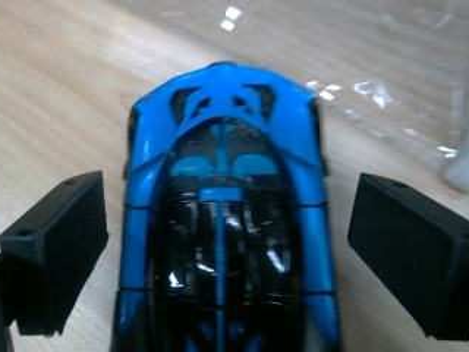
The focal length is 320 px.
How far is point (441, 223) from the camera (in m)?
0.063
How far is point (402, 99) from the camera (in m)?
0.130
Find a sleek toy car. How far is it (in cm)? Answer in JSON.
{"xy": [227, 282], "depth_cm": 8.3}
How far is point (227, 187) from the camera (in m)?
0.096
